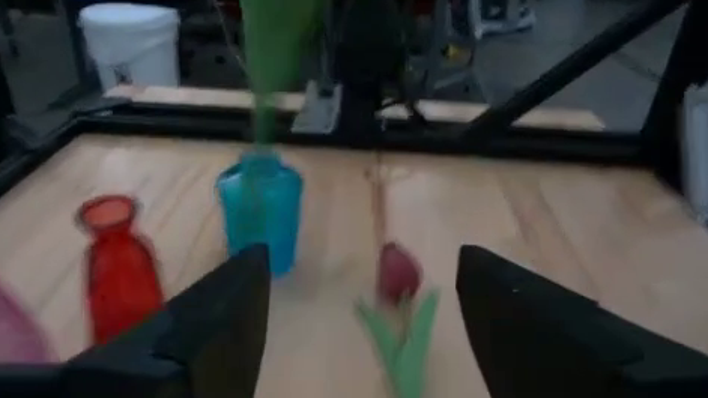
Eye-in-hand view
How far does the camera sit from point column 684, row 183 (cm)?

Approximately 54.9 centimetres

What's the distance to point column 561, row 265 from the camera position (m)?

Approximately 0.439 metres

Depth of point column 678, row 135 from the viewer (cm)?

Approximately 56.5 centimetres

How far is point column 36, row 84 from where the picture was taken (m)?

Approximately 2.651 metres

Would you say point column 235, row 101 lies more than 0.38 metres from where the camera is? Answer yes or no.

Yes

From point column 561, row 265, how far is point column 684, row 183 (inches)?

Approximately 8.8 inches

